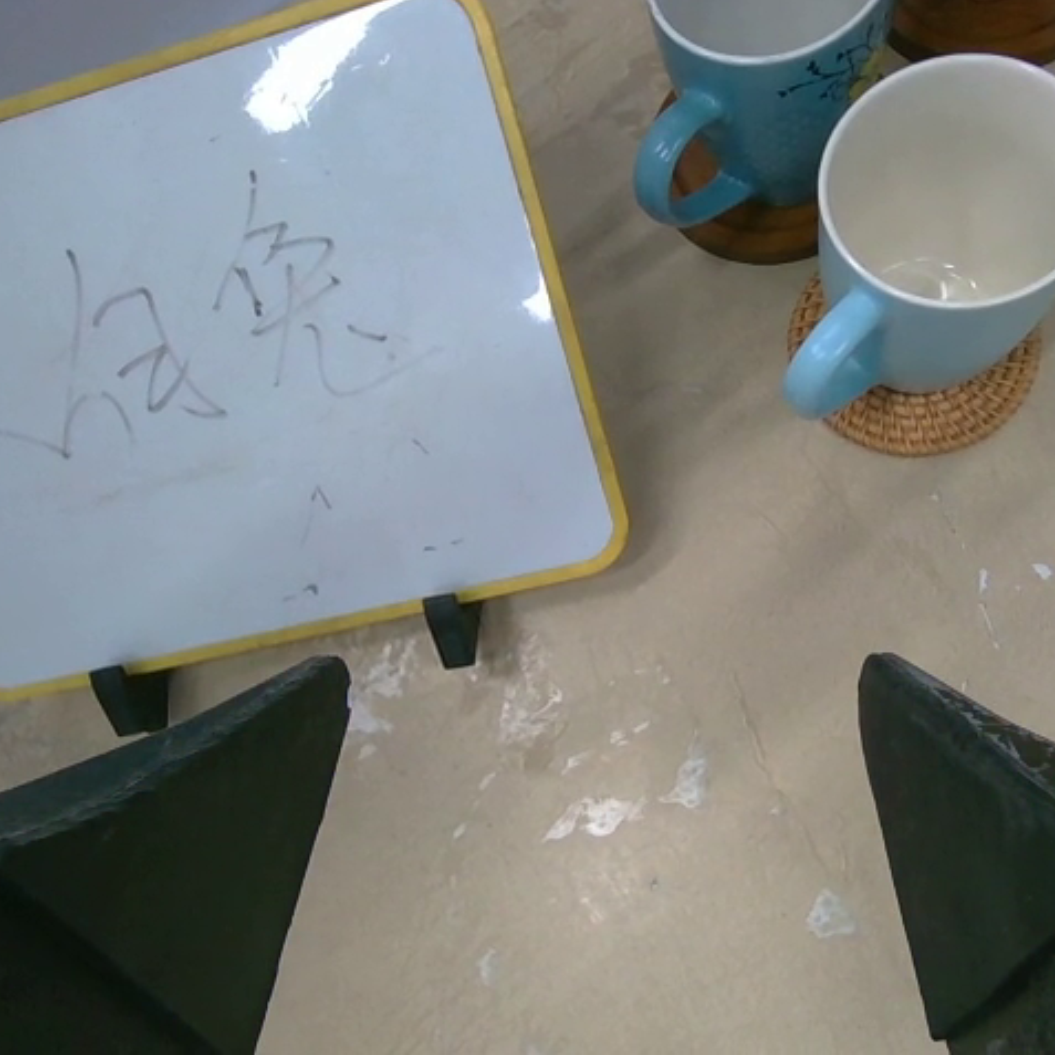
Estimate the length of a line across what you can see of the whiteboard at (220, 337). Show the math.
Physical size ≈ 20.7 cm
Edge pixels: (154, 73), (295, 635)
Size in the image = √((295 - 154)² + (635 - 73)²) = 579 px
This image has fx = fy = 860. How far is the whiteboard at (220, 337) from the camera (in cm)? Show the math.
Depth = focal length · physical size / size in the image = 860 · 20.7 / 579 = 30.7 cm
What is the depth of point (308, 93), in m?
0.282
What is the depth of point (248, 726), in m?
0.110
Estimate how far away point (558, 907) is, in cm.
33.4
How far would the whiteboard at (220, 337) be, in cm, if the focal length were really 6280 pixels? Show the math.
Depth = focal length · physical size / size in the image = 6280 · 20.7 / 579 = 224.5 cm
